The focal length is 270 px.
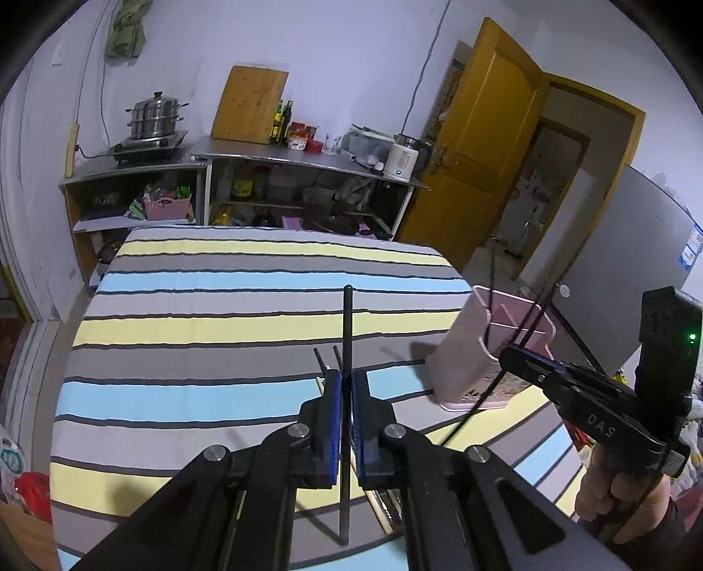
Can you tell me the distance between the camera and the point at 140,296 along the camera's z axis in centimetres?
31.1

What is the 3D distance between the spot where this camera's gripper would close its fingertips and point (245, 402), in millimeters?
186

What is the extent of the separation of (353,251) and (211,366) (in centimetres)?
38.6

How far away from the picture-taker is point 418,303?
497mm

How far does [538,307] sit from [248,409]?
42.1 cm

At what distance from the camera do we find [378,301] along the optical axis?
46.2 centimetres

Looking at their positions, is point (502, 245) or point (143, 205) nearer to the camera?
point (143, 205)

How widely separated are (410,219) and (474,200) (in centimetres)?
54.3

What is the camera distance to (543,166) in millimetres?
2612

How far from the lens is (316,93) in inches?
45.45

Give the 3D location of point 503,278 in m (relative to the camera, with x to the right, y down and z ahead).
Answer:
(1.752, -0.325, 2.668)

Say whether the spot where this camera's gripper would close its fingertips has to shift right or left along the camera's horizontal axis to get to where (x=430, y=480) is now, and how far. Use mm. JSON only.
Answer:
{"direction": "right", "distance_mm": 22}

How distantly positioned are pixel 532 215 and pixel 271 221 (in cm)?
377.9

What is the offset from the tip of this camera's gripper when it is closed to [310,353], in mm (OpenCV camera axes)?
(-47, 25, 211)

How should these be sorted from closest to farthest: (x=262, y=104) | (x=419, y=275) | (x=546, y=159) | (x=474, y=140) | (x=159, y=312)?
(x=159, y=312)
(x=419, y=275)
(x=262, y=104)
(x=474, y=140)
(x=546, y=159)

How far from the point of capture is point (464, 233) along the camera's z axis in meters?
1.835

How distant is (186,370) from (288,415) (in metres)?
0.128

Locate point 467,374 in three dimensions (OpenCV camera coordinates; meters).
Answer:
(0.144, 0.082, 0.296)

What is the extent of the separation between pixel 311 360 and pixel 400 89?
173.3 centimetres

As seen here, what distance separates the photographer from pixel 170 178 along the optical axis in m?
0.887

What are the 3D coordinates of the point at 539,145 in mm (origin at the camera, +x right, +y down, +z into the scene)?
(2513, -2123, 2379)

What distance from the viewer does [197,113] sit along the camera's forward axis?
0.995 metres

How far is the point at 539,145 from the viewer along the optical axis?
2.390 m

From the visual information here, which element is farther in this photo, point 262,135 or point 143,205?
point 262,135

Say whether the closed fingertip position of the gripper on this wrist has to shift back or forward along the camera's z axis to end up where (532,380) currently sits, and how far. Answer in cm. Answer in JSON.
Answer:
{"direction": "forward", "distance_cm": 2.1}

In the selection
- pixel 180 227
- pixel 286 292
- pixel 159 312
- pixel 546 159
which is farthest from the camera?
pixel 546 159
